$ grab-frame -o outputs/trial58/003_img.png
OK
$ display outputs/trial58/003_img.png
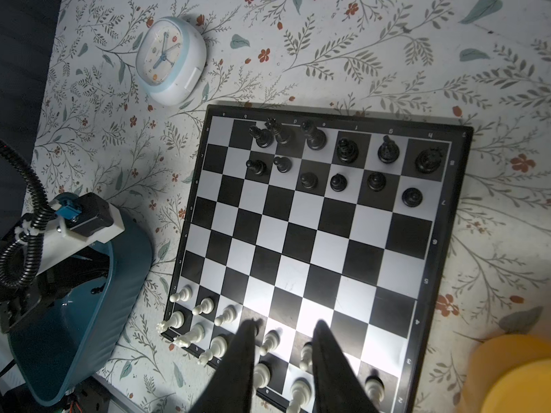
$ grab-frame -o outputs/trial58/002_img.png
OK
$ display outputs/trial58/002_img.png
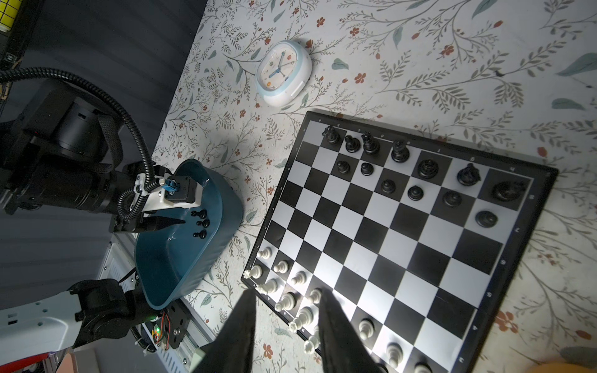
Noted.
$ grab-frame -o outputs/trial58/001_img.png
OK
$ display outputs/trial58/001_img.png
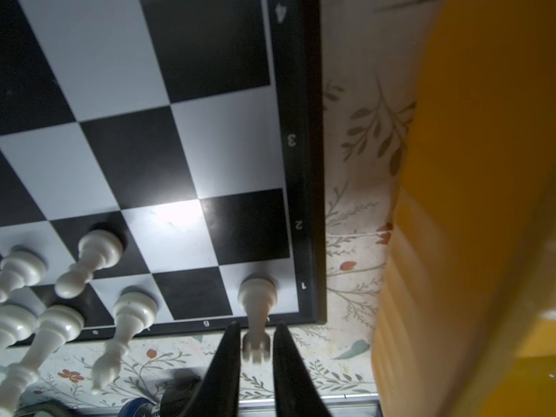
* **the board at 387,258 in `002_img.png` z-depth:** 24.7 cm.
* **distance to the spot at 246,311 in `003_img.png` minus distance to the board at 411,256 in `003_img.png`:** 6.2 cm.
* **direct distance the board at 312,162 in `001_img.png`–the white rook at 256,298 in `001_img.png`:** 5.8 cm.
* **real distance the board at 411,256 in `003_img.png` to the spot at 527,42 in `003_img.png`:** 19.3 cm.
